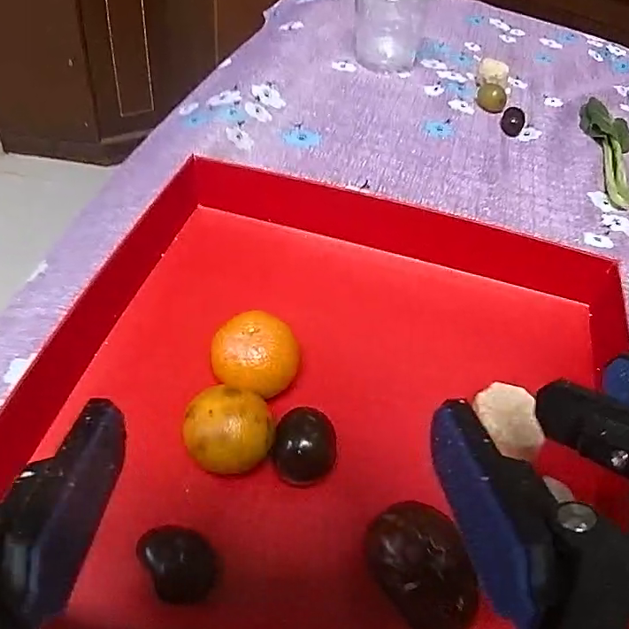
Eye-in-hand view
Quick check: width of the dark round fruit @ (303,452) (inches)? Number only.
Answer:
0.9
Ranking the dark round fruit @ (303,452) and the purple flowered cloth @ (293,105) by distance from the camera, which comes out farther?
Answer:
purple flowered cloth
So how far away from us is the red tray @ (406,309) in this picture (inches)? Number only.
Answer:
10.1
